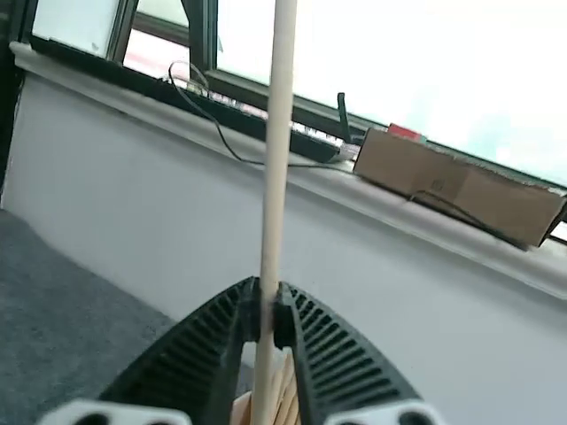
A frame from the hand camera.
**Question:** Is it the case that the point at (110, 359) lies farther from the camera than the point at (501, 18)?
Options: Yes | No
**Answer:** No

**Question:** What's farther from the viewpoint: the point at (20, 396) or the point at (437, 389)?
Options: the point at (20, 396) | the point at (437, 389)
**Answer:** the point at (437, 389)

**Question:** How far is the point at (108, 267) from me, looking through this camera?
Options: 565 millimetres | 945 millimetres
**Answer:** 565 millimetres

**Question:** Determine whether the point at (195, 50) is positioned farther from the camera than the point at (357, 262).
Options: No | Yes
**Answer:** Yes

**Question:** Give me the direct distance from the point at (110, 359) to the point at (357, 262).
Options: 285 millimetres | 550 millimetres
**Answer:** 285 millimetres

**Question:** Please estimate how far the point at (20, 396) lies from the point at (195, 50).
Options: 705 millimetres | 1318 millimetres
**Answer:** 705 millimetres

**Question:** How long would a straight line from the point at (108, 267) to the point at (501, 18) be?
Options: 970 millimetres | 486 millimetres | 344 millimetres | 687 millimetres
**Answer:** 687 millimetres

